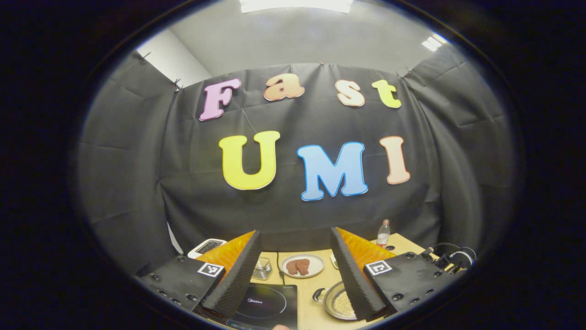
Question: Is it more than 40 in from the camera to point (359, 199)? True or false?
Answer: False.

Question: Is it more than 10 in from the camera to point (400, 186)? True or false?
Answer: True.

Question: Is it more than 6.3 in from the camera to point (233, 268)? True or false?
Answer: False.

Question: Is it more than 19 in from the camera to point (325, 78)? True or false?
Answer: True.

